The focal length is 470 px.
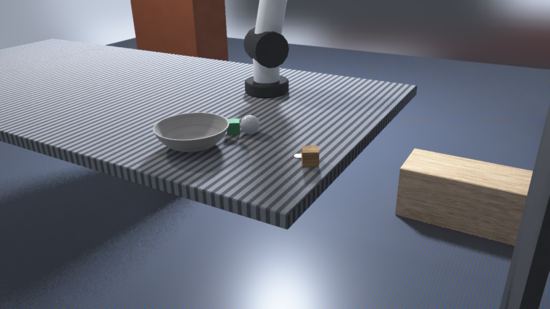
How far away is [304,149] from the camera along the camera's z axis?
0.892 m

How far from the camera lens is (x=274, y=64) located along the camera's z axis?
49.13 inches

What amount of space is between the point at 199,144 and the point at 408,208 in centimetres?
154.5

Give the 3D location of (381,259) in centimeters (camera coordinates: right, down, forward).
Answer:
(44.9, 44.4, 196.5)

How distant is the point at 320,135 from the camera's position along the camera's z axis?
1.034 m

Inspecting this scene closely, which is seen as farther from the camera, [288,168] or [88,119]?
[88,119]

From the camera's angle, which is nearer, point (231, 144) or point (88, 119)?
point (231, 144)

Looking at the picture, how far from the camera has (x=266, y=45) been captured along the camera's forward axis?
121.9 centimetres

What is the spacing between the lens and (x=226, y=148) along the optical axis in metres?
0.980

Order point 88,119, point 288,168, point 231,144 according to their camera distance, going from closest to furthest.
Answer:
point 288,168 → point 231,144 → point 88,119

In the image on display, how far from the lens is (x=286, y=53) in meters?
1.249

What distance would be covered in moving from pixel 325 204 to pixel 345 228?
9.18 inches

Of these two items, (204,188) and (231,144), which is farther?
(231,144)

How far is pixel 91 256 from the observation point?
2.022 metres

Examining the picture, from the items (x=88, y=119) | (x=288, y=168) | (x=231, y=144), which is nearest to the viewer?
(x=288, y=168)

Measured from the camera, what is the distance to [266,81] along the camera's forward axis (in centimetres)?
128.0

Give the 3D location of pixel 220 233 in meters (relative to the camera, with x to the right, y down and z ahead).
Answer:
(-0.254, 0.368, 2.158)

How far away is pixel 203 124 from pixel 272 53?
319 mm

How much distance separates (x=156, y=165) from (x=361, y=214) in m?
1.547

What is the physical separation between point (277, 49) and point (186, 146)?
45.0cm

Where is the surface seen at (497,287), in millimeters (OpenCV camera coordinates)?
(858, 515, 1797)

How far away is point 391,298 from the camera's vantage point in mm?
1753

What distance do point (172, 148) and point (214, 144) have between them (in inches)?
3.36
